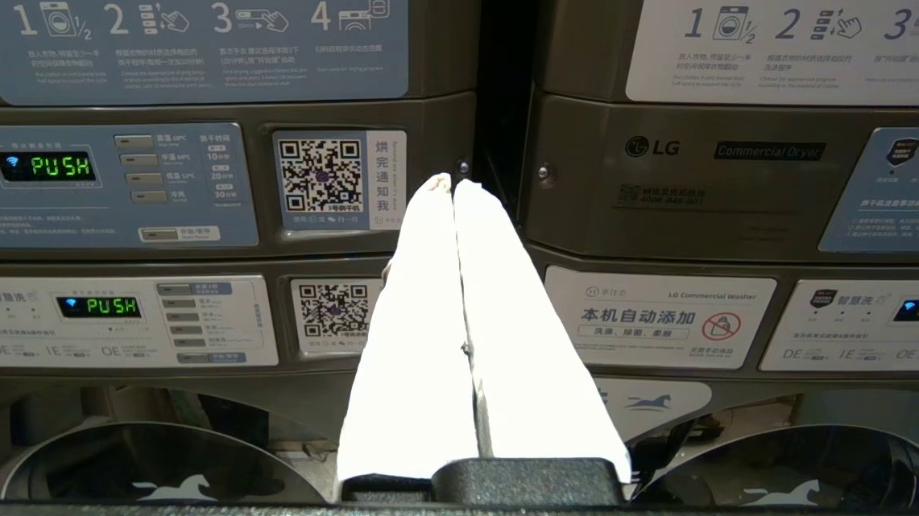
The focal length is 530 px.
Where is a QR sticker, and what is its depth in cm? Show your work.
Location: (319, 163)
Edge pixels: (281, 175), (362, 175)
Apparent span = 362 - 281 = 81 px
Real span ≈ 6.3 cm
Depth = focal length * real span / apparent span = 530 * 6.3 / 81 = 41.2 cm
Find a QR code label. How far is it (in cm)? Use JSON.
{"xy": [333, 301], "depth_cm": 47.7}
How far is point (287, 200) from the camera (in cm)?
42.2
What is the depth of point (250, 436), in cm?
58.3
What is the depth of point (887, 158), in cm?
38.1
